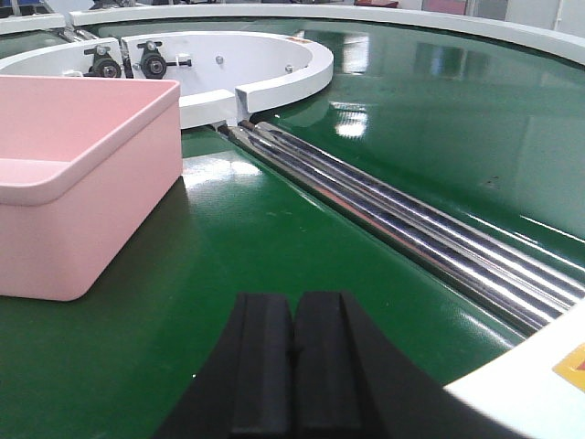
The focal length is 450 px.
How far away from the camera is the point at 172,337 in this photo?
298 millimetres

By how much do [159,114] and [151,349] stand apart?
21.9 cm

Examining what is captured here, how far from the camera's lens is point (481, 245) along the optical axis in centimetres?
38.3

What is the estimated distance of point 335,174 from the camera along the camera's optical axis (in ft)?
1.634

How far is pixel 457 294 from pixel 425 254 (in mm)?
47

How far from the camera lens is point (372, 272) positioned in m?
0.353

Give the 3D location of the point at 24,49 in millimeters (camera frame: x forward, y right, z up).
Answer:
(1129, -664, 385)

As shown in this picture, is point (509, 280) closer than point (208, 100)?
Yes

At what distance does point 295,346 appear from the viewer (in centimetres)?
9.5

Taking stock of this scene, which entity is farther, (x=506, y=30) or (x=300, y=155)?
(x=506, y=30)

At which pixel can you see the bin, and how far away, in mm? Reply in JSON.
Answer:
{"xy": [74, 192], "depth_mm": 302}

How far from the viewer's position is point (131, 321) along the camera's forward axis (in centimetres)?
31.1

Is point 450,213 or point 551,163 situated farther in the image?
point 551,163

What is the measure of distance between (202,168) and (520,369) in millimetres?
371

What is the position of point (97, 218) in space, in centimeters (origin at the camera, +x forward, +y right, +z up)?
(33.5, -14.4, -1.0)

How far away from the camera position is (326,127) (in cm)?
62.8

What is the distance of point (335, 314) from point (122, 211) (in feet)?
1.005

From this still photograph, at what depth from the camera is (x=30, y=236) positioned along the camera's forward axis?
293 millimetres
